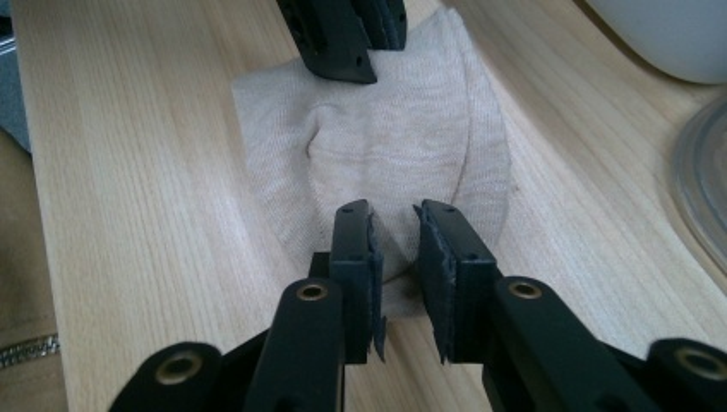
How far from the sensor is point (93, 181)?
140 mm

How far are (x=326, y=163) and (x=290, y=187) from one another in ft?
0.04

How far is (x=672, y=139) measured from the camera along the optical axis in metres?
0.13

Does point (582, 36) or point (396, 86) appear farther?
point (582, 36)

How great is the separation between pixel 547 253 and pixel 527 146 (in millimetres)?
38

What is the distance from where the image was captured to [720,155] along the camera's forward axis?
0.12 m

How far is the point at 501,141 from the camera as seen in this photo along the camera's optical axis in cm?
9.9

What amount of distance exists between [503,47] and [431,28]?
44mm

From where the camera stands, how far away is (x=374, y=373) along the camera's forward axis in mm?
111

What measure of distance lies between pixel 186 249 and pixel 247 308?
3.1cm

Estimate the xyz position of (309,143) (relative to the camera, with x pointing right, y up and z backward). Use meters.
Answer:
(-0.016, 0.018, -0.110)

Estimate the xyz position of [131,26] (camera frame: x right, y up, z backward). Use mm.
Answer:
(-103, 80, -165)

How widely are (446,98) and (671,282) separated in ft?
0.29

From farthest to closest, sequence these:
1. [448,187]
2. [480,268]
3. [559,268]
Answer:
[559,268] → [448,187] → [480,268]

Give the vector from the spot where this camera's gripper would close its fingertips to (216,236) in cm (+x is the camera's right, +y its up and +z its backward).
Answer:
(-5.9, -0.4, -1.7)

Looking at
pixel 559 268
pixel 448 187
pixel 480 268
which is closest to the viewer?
pixel 480 268

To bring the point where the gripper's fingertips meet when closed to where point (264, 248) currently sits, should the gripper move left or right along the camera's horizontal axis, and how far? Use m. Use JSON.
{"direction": "left", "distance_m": 0.042}

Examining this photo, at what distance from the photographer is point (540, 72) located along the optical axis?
140 mm

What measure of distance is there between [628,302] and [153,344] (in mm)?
148

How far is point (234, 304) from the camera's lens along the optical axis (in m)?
0.12

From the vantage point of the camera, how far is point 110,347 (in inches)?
4.71

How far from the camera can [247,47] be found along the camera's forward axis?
0.15m

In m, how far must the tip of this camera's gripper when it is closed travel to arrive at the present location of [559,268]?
0.06

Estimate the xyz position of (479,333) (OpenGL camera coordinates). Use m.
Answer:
(0.021, -0.024, -0.068)

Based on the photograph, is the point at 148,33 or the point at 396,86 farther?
the point at 148,33

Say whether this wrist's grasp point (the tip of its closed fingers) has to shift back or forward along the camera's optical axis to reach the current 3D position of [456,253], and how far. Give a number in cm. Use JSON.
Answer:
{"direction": "back", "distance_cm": 4.5}

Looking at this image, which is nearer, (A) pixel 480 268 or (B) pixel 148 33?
(A) pixel 480 268
